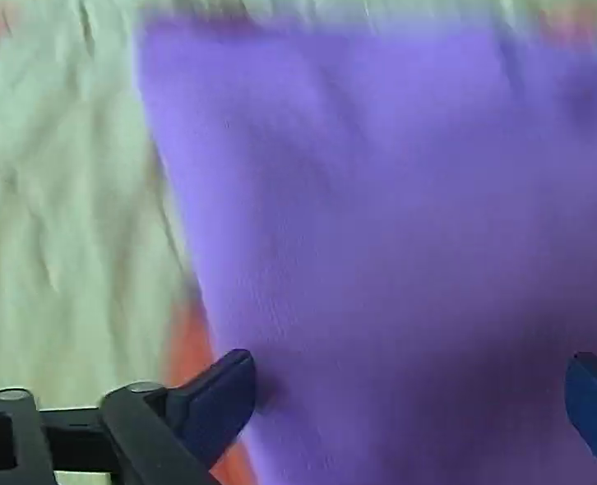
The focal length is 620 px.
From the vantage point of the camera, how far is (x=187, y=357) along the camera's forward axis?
0.210 metres

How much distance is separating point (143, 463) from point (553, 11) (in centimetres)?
42.7

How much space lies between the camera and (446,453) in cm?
18.2

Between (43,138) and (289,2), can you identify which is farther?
(289,2)

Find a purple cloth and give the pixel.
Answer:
(421, 201)

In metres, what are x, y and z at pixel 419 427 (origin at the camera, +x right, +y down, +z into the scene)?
(0.037, 0.059, 0.186)

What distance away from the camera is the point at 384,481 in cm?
17.7

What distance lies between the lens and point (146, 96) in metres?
0.279

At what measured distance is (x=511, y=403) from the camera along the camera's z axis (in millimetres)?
190

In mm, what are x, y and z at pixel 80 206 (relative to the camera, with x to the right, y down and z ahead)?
(-94, -14, 252)

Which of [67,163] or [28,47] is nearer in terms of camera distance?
[67,163]

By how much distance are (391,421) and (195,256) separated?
93mm

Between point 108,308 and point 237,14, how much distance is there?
8.16 inches

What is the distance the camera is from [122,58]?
31.2 centimetres

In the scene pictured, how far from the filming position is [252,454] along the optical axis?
0.183 metres

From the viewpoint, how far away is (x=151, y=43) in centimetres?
30.8
